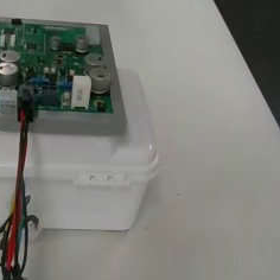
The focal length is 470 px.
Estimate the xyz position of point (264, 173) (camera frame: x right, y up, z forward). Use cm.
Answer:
(15.7, -4.4, 60.3)

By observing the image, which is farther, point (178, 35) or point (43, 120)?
point (178, 35)

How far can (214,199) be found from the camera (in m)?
0.55

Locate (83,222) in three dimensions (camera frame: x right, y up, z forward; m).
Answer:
(-0.057, -0.083, 0.460)

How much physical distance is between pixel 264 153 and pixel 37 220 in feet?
1.10

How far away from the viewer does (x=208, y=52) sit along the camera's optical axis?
2.695ft

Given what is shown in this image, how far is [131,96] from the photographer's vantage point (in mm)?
470

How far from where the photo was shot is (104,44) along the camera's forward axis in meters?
0.46

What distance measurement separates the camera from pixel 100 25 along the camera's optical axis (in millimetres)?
489

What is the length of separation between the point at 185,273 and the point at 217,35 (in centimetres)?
54.0

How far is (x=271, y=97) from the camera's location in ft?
6.67

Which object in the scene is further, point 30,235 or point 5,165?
point 30,235

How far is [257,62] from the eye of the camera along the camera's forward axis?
2243 millimetres

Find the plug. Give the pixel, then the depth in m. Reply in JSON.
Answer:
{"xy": [24, 110], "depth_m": 0.353}

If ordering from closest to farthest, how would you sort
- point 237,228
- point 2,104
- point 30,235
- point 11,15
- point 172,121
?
point 2,104, point 30,235, point 237,228, point 172,121, point 11,15

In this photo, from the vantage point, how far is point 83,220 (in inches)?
18.05

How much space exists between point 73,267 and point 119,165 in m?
0.12

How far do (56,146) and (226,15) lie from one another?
2.32 metres
